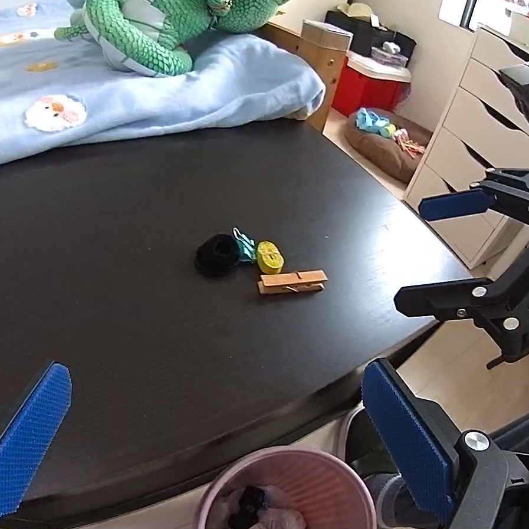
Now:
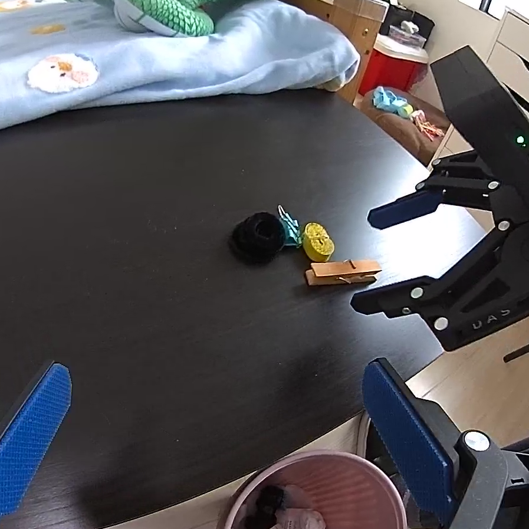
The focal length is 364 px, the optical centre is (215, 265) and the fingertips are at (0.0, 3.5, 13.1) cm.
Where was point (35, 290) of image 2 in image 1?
[34, 303]
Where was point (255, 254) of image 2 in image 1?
[214, 268]
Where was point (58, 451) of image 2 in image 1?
[55, 449]
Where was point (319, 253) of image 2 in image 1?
[270, 267]
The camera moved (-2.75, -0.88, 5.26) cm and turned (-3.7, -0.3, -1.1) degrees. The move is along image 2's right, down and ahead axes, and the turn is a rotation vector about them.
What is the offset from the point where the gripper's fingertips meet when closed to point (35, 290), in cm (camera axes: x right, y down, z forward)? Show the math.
Same point in image 1: (34, 303)
Lens distortion: too large to triangulate
Estimated depth ≈ 22.1 cm
Right of the camera ≈ -12.0 cm
Down from the camera ≈ 1.6 cm
From the fingertips = (right, down, depth) − fingertips = (-12.0, 1.6, 22.1) − (0.0, 3.5, 13.1) = (-12.0, -1.9, 9.0) cm
Between the fingers? no
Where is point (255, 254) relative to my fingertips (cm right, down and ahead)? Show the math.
Same point in image 1: (214, 268)
Lens distortion: small
Without the rotation = (214, 268) rotated by (3.7, 0.3, 1.1) degrees = (216, 244)
Parallax in x = 216 − 255 = -39 px
Pixels from centre = 216 − 215 = 1 px
Depth = (focal length × move right − pixels from centre × move ahead) / parallax = (364 × (-2.75) − 1 × 5.26) / (-39) = (-1001 − 5.26) / (-39) = -1006.26 / (-39) = 25.8 cm
Right of the camera = (x − centre x) × depth / focal length = (255 − 215) × 25.8 / 364 = 2.8 cm
Down from the camera = (y − centre y) × depth / focal length = (254 − 265) × 25.8 / 364 = -0.8 cm
From the fingertips = (right, down, depth) − fingertips = (2.8, -0.8, 25.8) − (0.0, 3.5, 13.1) = (2.8, -4.3, 12.7) cm
Between the fingers? no
